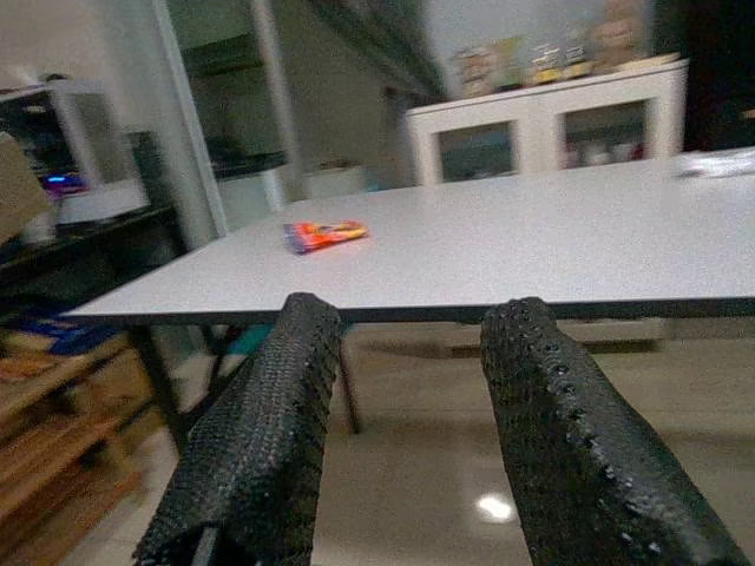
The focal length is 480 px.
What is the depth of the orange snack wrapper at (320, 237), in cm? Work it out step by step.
True span ≈ 13.1 cm
Opposite edges: (285, 238), (365, 236)
Span in pixels = sqrt((365 - 285)^2 + (238 - 236)^2) = 80 px
Depth = focal length * true span / span in pixels = 480 * 13.1 / 80 = 78.6 cm
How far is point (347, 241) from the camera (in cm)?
77.1
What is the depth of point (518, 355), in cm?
8.3
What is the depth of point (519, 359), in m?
0.083
